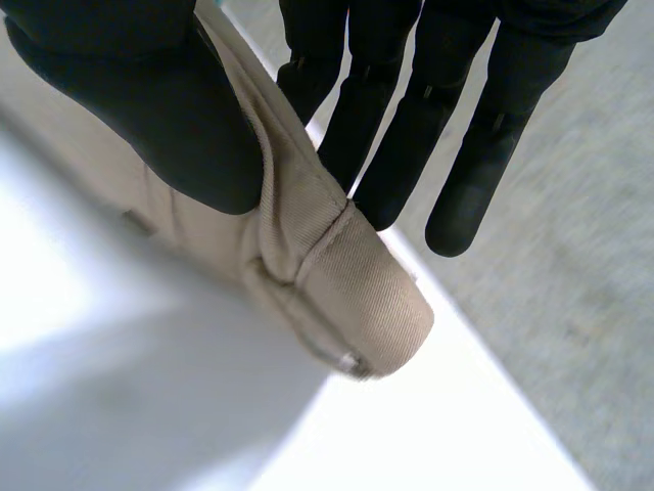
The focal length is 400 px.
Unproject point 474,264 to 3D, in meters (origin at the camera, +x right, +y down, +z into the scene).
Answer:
(0.218, 0.032, 0.581)

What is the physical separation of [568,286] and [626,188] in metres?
0.139

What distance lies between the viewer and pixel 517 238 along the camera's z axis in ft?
1.809

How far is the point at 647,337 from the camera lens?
19.17 inches

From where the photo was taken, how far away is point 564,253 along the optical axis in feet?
1.722

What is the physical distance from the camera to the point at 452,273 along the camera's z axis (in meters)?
0.597

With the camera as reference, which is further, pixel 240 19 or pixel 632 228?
pixel 240 19

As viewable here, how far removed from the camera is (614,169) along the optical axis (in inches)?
19.39

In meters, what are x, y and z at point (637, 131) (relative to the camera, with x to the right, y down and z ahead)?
(0.378, -0.133, 0.480)

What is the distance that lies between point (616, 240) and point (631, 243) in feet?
0.049

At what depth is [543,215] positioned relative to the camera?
0.534 m

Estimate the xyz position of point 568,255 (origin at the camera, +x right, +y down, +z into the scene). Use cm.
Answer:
(32.1, 1.7, 52.2)

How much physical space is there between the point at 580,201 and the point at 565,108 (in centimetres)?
12.0

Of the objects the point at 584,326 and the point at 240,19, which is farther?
the point at 240,19

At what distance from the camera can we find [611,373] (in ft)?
1.665

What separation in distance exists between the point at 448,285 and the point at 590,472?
0.986 ft

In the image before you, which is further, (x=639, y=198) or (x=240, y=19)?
(x=240, y=19)

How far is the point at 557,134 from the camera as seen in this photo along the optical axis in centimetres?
52.1

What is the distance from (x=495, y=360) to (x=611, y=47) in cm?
42.9

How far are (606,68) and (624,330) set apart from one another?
0.326m

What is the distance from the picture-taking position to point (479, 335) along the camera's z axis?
583mm
